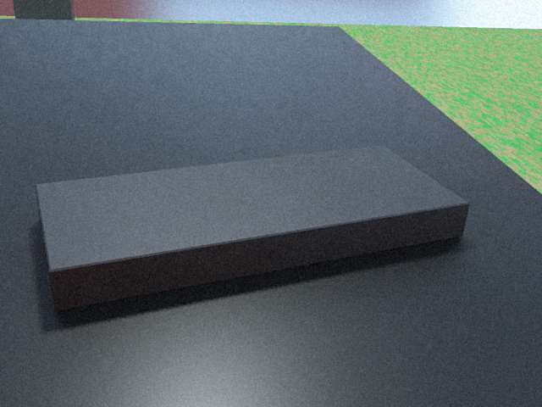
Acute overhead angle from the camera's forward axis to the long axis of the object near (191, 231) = 66 degrees
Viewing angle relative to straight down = 63 degrees
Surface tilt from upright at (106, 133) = 90 degrees
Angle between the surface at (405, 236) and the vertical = 0 degrees
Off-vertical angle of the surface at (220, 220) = 90 degrees
